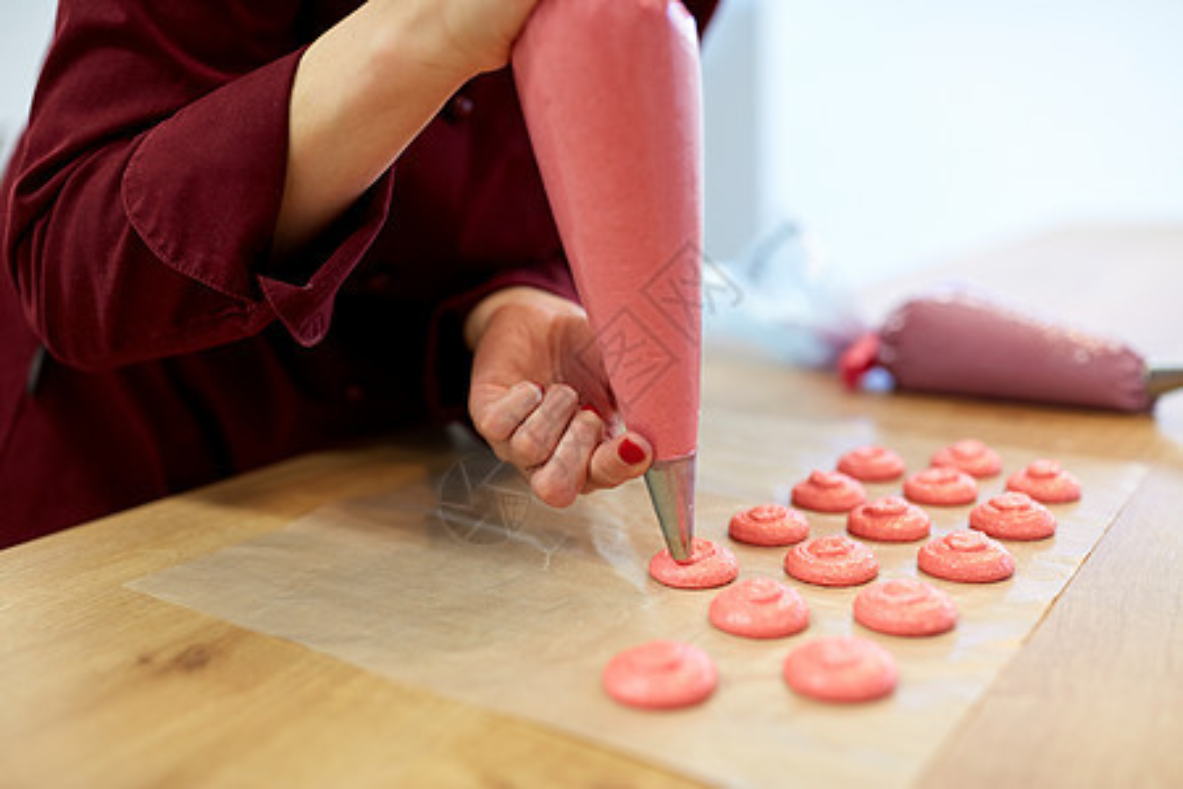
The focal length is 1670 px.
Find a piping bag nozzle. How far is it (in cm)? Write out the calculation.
Location: (674, 503)
Edge pixels: (671, 458), (682, 561)
Size in pixels = √((682 − 671)² + (561 − 458)²) = 104 px
Actual size ≈ 4.1 cm
Distance = focal length × actual size ÷ size in pixels = 1670 × 4.1 ÷ 104 = 65.8 cm
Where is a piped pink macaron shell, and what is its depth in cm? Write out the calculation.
Location: (842, 669)
Edge pixels: (784, 666), (897, 671)
Size in pixels = √((897 − 784)² + (671 − 666)²) = 113 px
Actual size ≈ 3.9 cm
Distance = focal length × actual size ÷ size in pixels = 1670 × 3.9 ÷ 113 = 57.6 cm
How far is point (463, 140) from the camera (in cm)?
81.9
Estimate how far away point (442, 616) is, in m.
0.642
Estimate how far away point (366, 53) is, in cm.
62.7
